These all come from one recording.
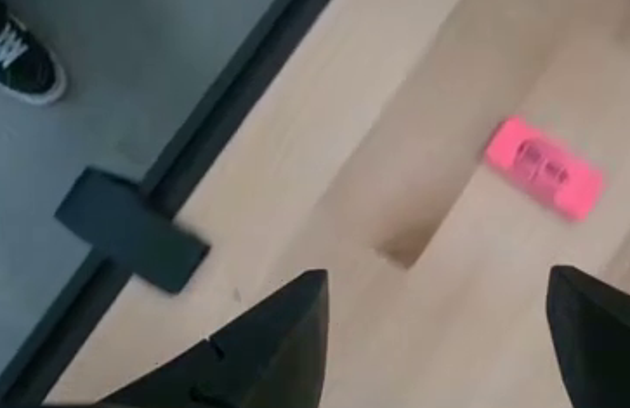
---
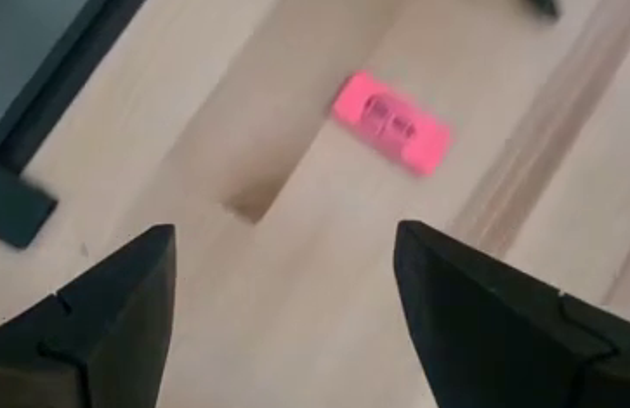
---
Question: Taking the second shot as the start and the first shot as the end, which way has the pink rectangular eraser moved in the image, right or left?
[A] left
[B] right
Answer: [B] right

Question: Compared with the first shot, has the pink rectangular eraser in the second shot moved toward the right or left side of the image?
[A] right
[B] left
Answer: [B] left

